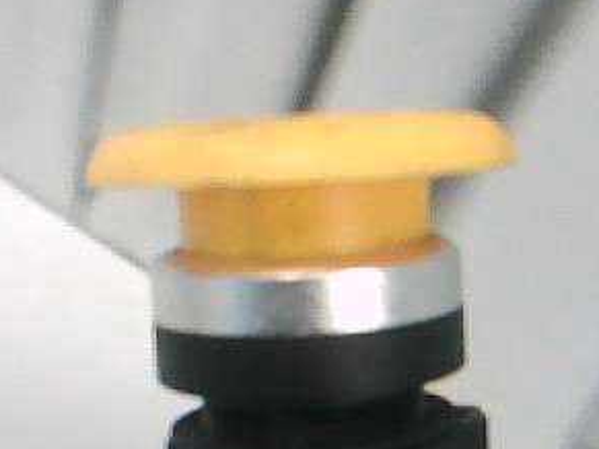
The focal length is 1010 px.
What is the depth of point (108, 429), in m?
0.524
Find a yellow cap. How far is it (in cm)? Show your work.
Location: (297, 186)
Edges: (297, 114), (304, 262)
Apparent size = sqrt((304 - 297)^2 + (262 - 114)^2) = 148 px
Real size ≈ 1.3 cm
Distance from the camera = focal length * real size / apparent size = 1010 * 1.3 / 148 = 8.9 cm
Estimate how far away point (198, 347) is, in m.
0.093
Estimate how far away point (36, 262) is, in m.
0.586
